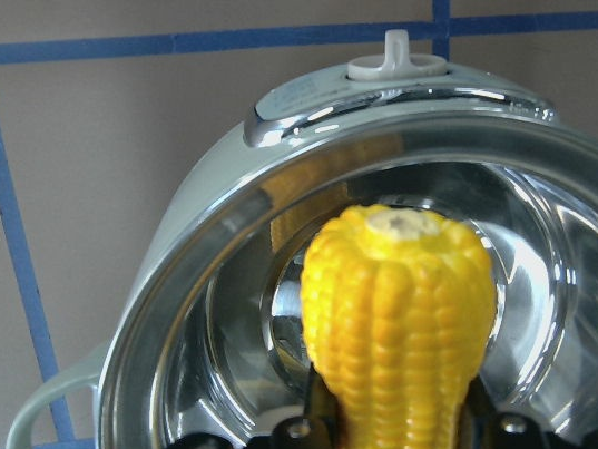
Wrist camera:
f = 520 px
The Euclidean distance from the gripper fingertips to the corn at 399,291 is 5.4 cm.
